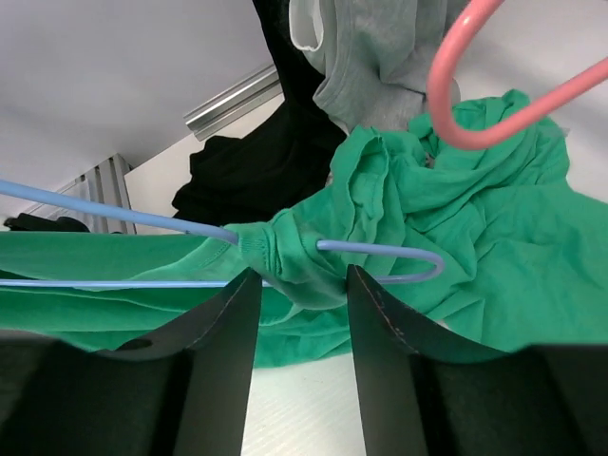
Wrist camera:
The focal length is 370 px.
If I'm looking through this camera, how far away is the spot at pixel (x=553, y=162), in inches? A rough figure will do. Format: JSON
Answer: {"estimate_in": 15}
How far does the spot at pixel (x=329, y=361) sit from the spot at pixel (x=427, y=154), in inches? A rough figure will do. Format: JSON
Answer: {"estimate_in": 9}
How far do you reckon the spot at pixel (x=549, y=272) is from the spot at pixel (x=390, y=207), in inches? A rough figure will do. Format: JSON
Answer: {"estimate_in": 6}
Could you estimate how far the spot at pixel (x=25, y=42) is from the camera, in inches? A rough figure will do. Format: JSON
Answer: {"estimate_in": 19}
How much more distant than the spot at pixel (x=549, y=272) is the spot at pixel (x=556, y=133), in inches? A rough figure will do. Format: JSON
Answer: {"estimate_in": 3}
